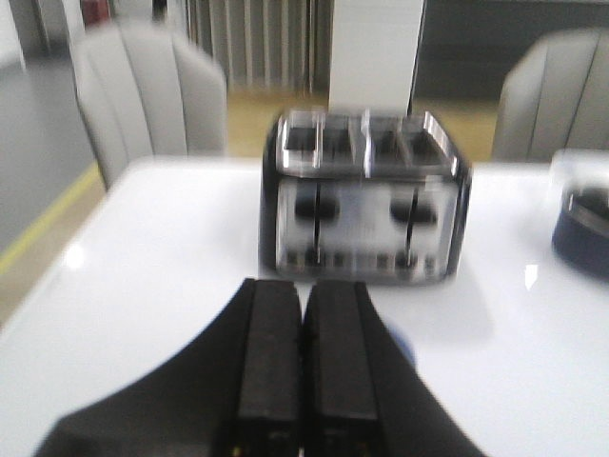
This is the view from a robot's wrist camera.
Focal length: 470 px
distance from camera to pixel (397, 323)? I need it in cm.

57.2 centimeters

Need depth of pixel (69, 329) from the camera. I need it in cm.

55.9 centimeters

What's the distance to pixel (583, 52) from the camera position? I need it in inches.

63.3 inches

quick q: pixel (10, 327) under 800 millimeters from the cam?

Yes

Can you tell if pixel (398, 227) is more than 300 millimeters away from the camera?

Yes

